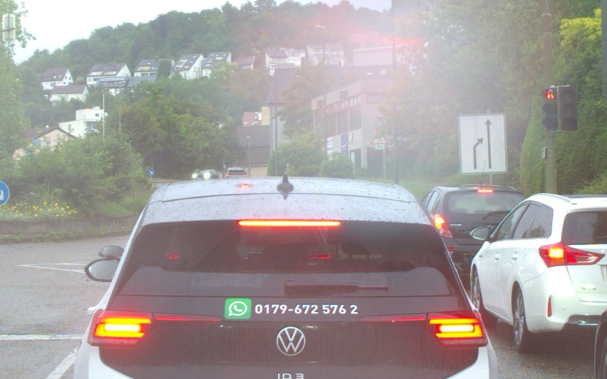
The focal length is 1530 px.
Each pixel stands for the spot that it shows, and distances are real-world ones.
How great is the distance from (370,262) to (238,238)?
1.73ft

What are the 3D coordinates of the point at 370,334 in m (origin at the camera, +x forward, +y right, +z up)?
(5.82, 0.25, -0.55)

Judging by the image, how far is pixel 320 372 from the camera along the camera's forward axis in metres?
5.74

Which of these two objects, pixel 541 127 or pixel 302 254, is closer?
pixel 302 254

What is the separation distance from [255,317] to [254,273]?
0.17 metres

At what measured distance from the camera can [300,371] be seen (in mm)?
5768

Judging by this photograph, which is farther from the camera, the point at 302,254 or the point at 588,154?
the point at 588,154

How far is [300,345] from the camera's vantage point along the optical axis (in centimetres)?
572

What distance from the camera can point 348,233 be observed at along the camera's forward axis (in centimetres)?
592

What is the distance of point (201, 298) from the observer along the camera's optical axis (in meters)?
5.89

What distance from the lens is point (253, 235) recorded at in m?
5.92

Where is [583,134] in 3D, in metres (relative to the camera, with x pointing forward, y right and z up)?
(33.29, 6.04, 1.18)

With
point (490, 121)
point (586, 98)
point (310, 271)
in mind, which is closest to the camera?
point (310, 271)

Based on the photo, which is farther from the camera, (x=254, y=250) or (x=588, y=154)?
(x=588, y=154)

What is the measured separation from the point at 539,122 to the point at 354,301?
37.0 meters

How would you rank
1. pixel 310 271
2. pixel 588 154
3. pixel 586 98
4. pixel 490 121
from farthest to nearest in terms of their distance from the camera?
1. pixel 490 121
2. pixel 588 154
3. pixel 586 98
4. pixel 310 271

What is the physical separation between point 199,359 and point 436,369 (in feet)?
2.96

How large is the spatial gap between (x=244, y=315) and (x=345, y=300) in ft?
1.27

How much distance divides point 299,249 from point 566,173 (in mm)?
24110

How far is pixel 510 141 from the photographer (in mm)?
40990

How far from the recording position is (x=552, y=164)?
3457cm

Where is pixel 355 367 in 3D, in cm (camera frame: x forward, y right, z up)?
(580, 20, -67)

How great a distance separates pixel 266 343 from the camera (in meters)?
5.82
